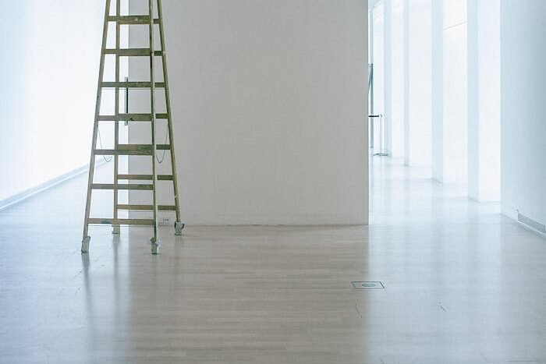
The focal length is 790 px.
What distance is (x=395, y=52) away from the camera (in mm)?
17094

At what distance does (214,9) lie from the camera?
777 centimetres

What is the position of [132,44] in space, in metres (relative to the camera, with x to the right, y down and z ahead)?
(-1.39, -1.35, 7.83)

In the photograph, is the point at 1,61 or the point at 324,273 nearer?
the point at 324,273

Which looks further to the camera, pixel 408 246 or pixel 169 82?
pixel 169 82

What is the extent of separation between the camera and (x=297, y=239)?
6.96m

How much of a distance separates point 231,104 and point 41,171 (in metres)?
4.52

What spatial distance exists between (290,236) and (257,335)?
10.2ft

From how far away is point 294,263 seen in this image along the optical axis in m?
5.94

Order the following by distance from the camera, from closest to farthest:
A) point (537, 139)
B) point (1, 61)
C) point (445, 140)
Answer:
point (537, 139)
point (1, 61)
point (445, 140)

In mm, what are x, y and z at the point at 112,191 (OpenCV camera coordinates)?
(-2151, 126, 10656)

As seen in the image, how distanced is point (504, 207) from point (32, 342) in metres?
5.65

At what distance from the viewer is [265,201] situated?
7.84 metres

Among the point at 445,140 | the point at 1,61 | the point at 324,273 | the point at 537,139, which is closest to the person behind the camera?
the point at 324,273

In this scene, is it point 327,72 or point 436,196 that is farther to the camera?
point 436,196

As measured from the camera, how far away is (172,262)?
5.97 meters

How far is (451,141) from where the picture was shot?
39.1ft

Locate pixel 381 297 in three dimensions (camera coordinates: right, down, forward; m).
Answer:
(0.66, 0.71, 4.85)

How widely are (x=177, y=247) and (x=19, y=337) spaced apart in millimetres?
2593

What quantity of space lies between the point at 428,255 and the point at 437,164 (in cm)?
606

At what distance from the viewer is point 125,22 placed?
672cm

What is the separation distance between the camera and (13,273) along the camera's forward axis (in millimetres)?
5602

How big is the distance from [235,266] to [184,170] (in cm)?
226
